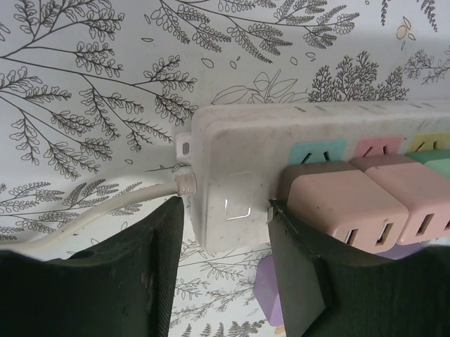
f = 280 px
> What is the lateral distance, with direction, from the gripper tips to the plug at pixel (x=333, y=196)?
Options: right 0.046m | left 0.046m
right 0.046m
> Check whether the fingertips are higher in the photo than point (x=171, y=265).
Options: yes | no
yes
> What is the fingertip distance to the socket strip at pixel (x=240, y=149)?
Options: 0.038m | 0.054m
0.038m
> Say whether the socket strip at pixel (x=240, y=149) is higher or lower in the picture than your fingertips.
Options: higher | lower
higher
